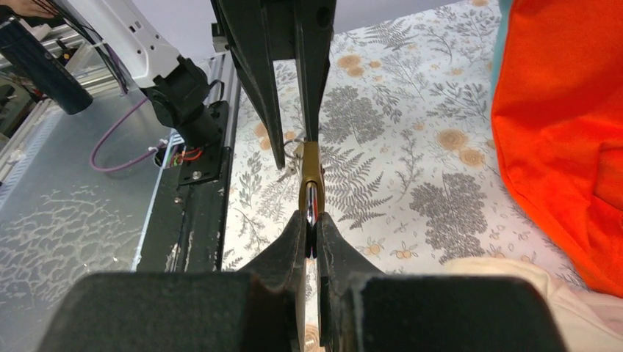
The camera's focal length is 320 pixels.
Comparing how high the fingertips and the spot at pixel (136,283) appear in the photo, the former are higher.
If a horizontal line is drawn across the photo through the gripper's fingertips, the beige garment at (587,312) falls below it.
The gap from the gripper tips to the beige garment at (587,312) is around 221 mm.
